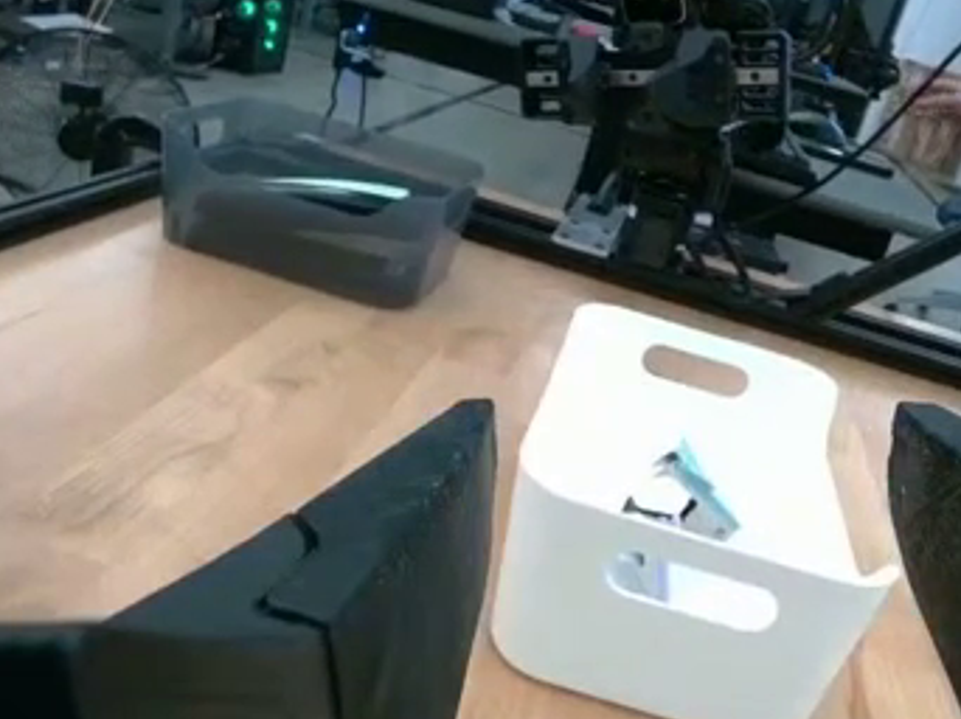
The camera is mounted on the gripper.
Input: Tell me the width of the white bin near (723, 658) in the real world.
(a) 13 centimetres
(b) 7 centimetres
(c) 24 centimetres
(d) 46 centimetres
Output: a
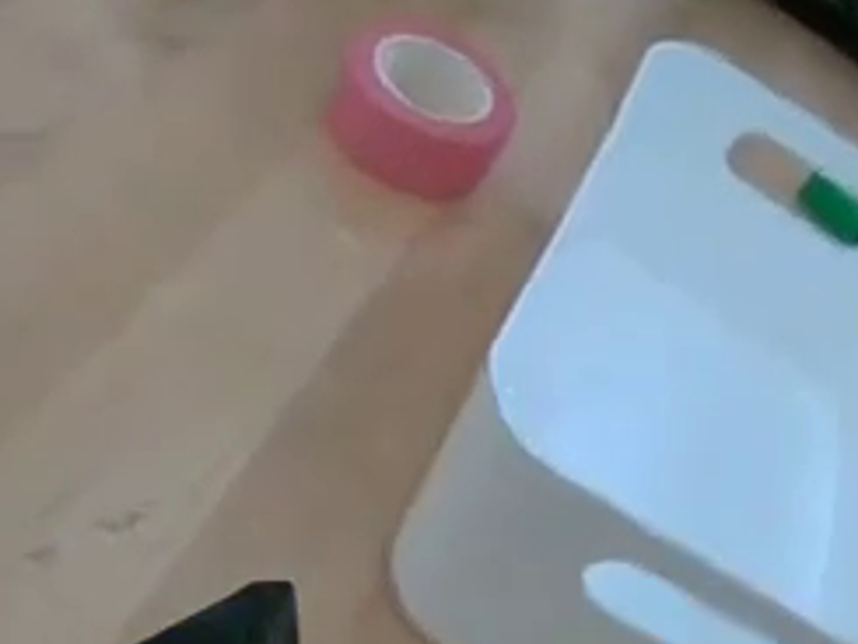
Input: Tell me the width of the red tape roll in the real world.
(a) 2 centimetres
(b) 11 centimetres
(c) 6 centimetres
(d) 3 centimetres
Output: c
